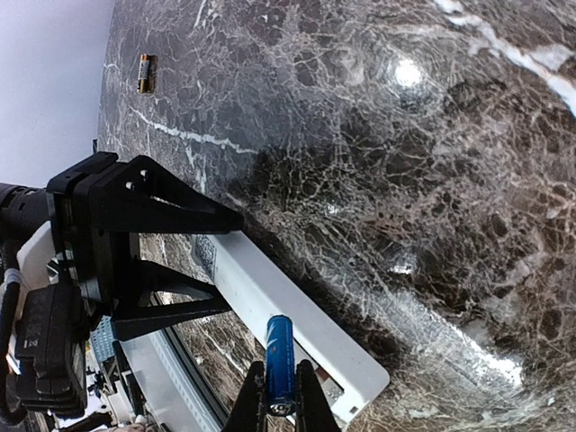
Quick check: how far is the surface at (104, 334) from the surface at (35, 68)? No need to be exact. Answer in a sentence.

The segment joining the surface at (104, 334) and the surface at (35, 68) has a length of 67 centimeters.

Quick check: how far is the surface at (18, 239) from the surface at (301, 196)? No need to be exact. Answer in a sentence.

The segment joining the surface at (18, 239) and the surface at (301, 196) has a length of 17 centimeters.

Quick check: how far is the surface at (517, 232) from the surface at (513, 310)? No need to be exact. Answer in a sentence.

The segment joining the surface at (517, 232) and the surface at (513, 310) has a length of 3 centimeters.

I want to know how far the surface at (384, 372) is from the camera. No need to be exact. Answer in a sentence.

Measured from the camera, the surface at (384, 372) is 12 centimeters away.

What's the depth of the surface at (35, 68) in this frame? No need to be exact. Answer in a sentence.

From where the picture was taken, the surface at (35, 68) is about 44 centimeters away.

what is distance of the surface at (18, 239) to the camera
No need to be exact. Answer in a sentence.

Measured from the camera, the surface at (18, 239) is 14 centimeters away.

